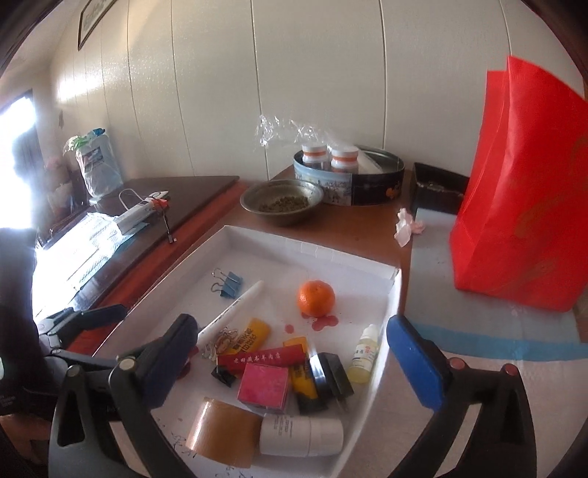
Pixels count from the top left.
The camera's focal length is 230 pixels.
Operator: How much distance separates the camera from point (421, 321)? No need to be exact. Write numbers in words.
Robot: nine inches
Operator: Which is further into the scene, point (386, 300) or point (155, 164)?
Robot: point (155, 164)
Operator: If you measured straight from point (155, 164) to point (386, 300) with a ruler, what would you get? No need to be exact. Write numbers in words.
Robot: forty-eight inches
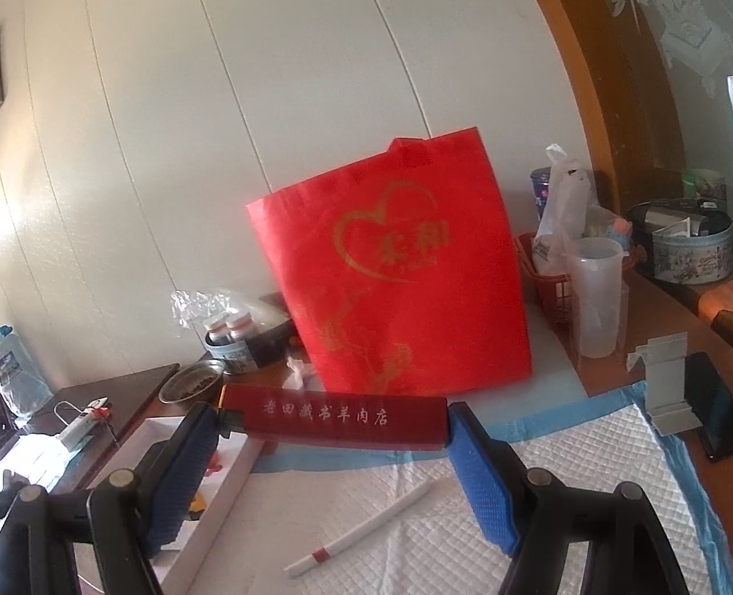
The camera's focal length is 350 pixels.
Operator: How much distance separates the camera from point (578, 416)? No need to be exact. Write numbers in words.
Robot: twelve inches
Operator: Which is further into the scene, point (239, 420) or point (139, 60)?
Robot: point (139, 60)
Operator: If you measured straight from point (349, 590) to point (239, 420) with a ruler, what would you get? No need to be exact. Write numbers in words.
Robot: nine inches
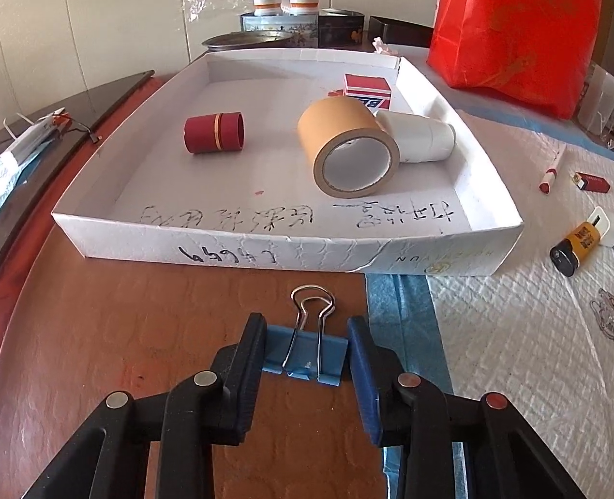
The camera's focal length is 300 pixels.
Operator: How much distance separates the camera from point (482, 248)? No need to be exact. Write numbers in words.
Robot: five inches
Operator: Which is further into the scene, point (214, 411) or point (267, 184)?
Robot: point (267, 184)
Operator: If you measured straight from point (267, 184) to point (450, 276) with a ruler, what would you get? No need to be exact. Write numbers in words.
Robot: five inches
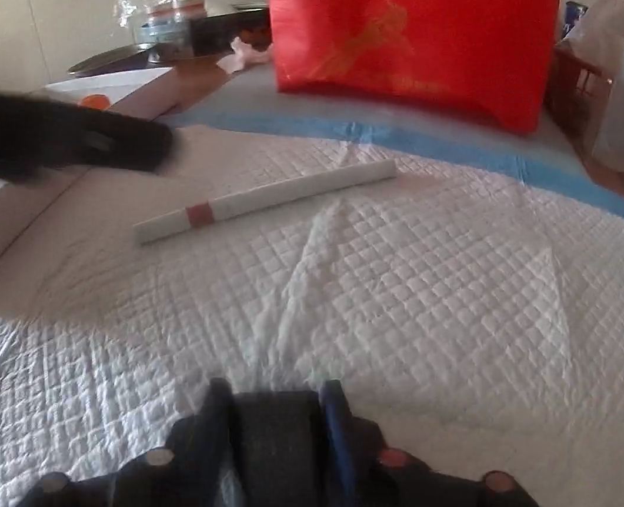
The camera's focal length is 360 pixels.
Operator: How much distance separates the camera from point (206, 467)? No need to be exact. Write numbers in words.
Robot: three inches
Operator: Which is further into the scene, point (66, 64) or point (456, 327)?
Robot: point (66, 64)
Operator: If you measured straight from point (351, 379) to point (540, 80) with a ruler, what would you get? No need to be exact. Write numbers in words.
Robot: eleven inches
